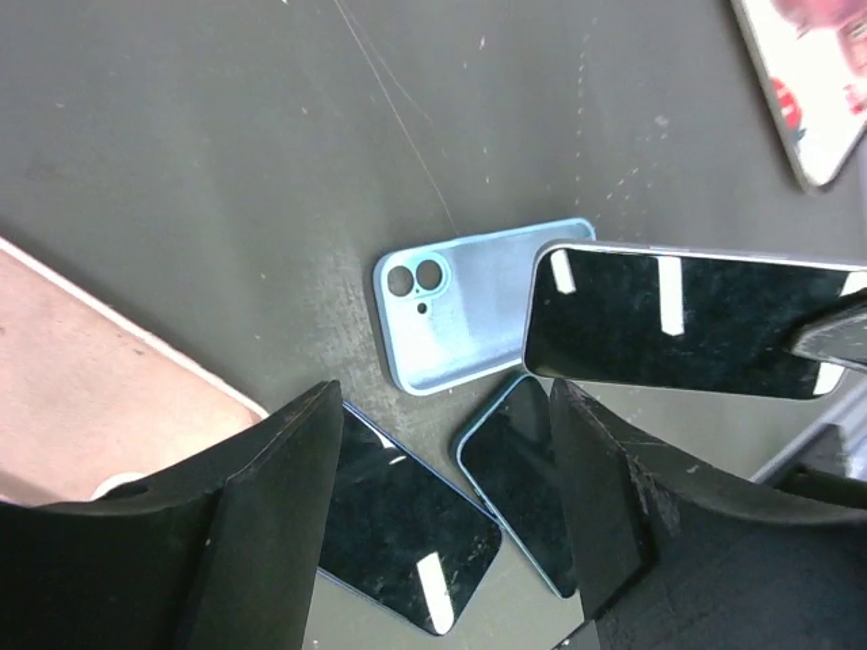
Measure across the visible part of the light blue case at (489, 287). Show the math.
Actual size ≈ 7.8 cm
Edge pixels: (478, 235), (506, 368)
Size in pixels = √((506 − 478)² + (368 − 235)²) = 136 px
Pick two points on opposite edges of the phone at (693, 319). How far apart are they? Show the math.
Actual size ≈ 11.7 cm
Edge pixels: (531, 305), (797, 329)
Size in pixels = √((797 − 531)² + (329 − 305)²) = 267 px
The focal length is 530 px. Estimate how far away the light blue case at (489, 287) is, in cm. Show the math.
Distance from the camera = focal length × actual size / size in pixels = 530 × 7.8 / 136 = 30.4 cm
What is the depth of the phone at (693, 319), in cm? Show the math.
Distance from the camera = focal length × actual size / size in pixels = 530 × 11.7 / 267 = 23.2 cm
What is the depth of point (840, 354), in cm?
22.6
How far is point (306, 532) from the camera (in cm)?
11.3
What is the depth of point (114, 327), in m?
0.206
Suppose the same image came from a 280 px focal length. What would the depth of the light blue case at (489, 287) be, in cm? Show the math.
Distance from the camera = focal length × actual size / size in pixels = 280 × 7.8 / 136 = 16.1 cm
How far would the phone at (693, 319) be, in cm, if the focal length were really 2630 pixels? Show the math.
Distance from the camera = focal length × actual size / size in pixels = 2630 × 11.7 / 267 = 115.2 cm
